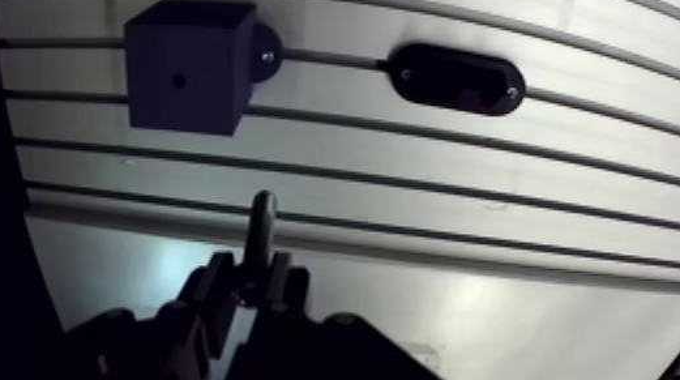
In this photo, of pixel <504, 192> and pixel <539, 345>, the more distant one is pixel <539, 345>.
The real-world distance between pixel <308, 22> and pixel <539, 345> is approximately 42 cm.
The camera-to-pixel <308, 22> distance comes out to 35 cm.
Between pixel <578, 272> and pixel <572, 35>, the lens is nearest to pixel <572, 35>.
